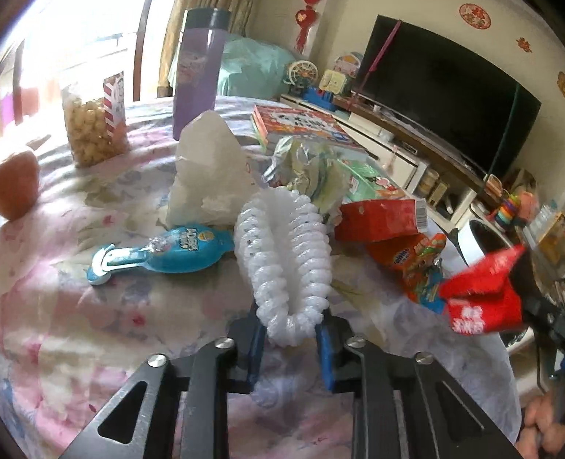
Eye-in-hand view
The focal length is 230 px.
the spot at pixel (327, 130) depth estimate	346 mm
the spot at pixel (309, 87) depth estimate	1465 mm
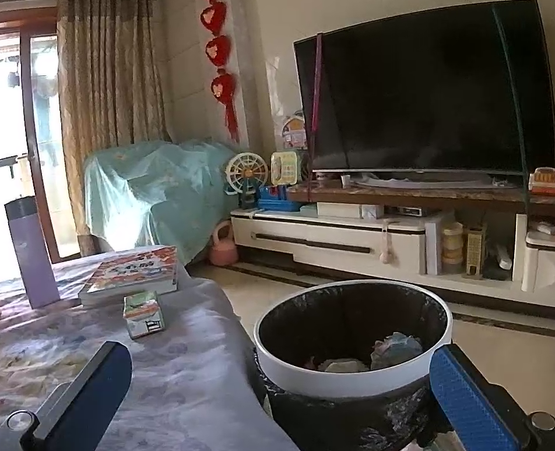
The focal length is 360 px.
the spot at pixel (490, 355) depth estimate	912 mm
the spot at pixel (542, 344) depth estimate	876 mm
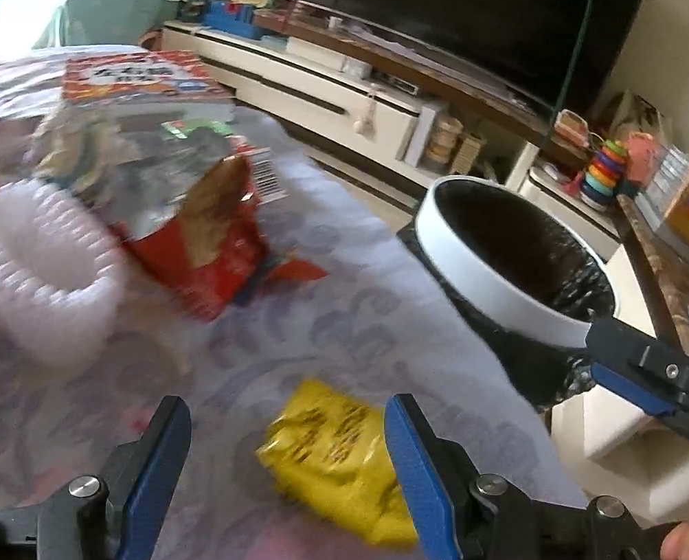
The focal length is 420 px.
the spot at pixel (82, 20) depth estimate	1108 mm
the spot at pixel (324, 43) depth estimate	1284 mm
